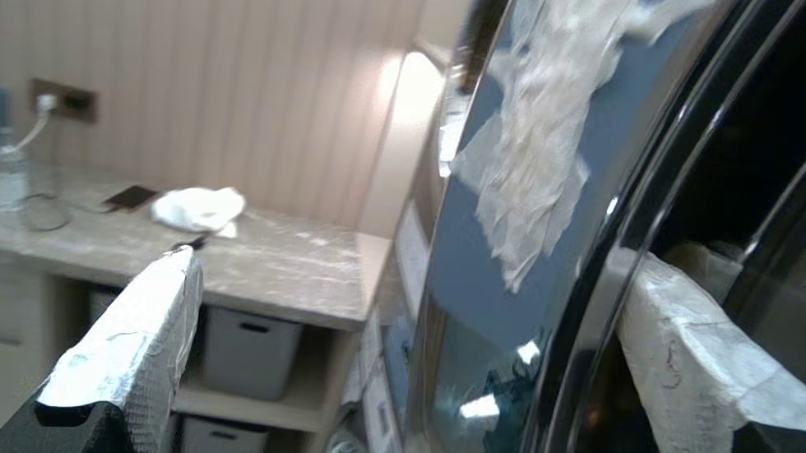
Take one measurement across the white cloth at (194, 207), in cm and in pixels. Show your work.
True size: about 21.8 cm
Endpoints: (155, 202), (239, 214)
Size in the image = sqrt((239 - 155)^2 + (214 - 202)^2) = 85 px
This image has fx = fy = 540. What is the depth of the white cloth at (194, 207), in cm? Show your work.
Depth = focal length * true size / size in the image = 540 * 21.8 / 85 = 138.5 cm
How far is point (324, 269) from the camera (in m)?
1.452
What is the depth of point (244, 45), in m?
1.415
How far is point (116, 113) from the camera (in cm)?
147.8
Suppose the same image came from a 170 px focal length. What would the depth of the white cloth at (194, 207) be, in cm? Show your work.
Depth = focal length * true size / size in the image = 170 * 21.8 / 85 = 43.6 cm
